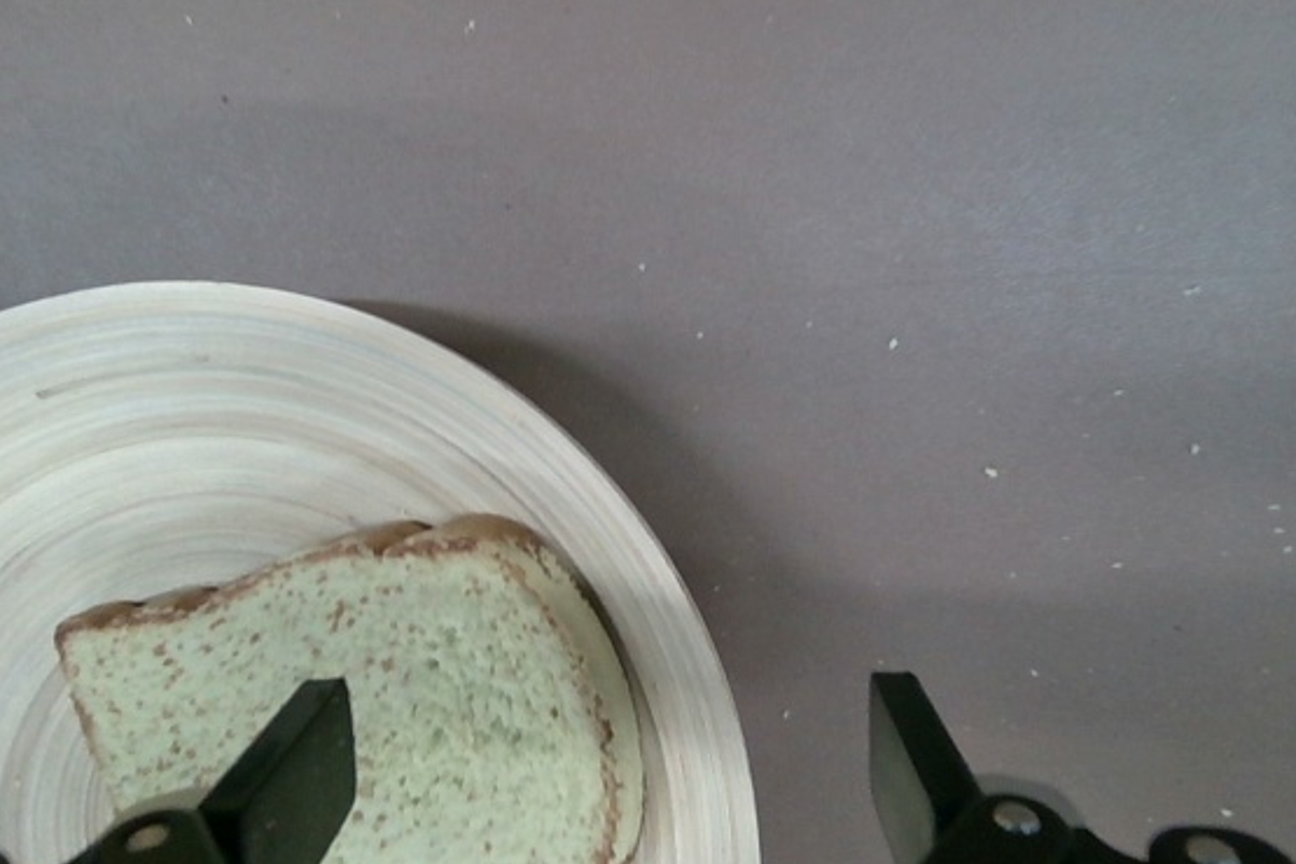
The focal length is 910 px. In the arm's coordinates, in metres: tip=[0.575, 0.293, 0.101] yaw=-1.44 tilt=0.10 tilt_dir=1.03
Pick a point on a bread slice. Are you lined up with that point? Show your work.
Bread slice: at (496, 811)
Where the gripper would land: (640, 603)
Offset right in the image ≈ -0.035 m
Offset up in the image ≈ -0.050 m
Image right, in the arm's axes = (cos(yaw), sin(yaw)) = (cos(-1.44), sin(-1.44)) = (0.130, -0.991)
Image up, in the arm's axes = (-sin(yaw), cos(yaw)) = (0.991, 0.130)
Move = offset right × image right + offset up × image up = -0.035 × (0.130, -0.991) + (-0.050) × (0.991, 0.130) = (-0.054, 0.028) m
New position = tip + move = (0.575, 0.293) + (-0.054, 0.028) = (0.521, 0.321) m
Distance to move = √((-0.054)² + 0.028²) = 0.061 m
Lined up (within 0.02 m)? 0.061 ≥ 0.02, so no
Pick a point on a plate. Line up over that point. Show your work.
Plate: at (129, 442)
Where the gripper would land: (640, 603)
Offset right in the image ≈ -0.135 m
Offset up in the image ≈ 0.037 m
Image right, in the arm's axes = (cos(yaw), sin(yaw)) = (cos(-1.44), sin(-1.44)) = (0.130, -0.991)
Image up, in the arm's axes = (-sin(yaw), cos(yaw)) = (0.991, 0.130)
Move = offset right × image right + offset up × image up = -0.135 × (0.130, -0.991) + 0.037 × (0.991, 0.130) = (0.019, 0.139) m
New position = tip + move = (0.575, 0.293) + (0.019, 0.139) = (0.594, 0.432) m
Distance to move = √(0.019² + 0.139²) = 0.140 m
Already lined up (within 0.02 m)? 0.140 ≥ 0.02, so no
